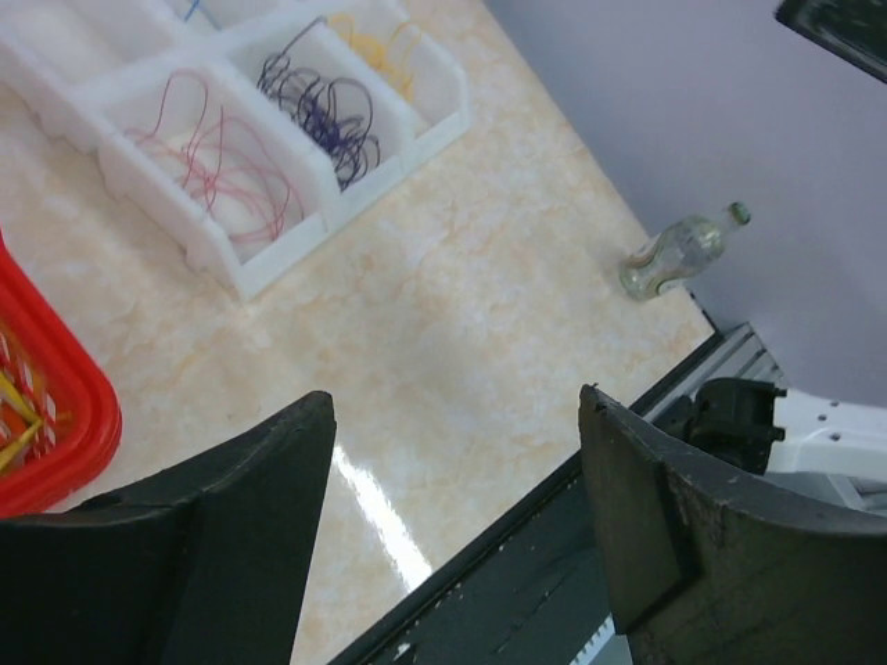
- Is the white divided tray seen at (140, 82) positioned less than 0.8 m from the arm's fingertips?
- Yes.
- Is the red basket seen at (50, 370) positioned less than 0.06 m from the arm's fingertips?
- No.
